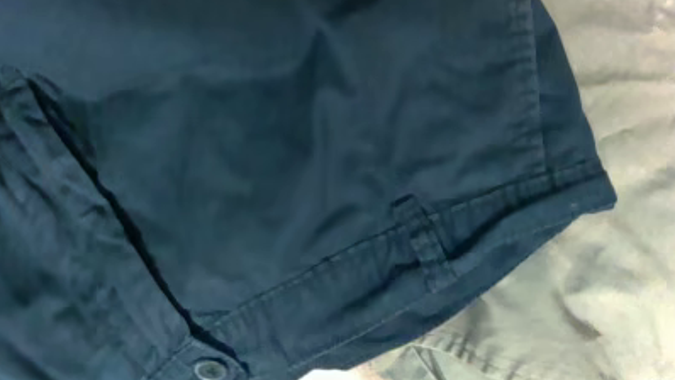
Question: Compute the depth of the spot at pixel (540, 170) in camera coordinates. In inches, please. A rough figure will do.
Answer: 9 inches from the camera.

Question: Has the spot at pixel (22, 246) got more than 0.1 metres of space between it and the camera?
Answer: yes

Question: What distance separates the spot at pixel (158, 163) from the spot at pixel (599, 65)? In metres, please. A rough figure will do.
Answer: It comes to 0.19 metres.

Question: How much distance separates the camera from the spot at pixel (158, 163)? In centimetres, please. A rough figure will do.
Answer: 23 centimetres or so.

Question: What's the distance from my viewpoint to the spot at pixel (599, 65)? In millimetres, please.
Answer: Looks like 241 millimetres.

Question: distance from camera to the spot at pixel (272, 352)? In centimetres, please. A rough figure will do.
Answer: Its depth is about 23 centimetres.

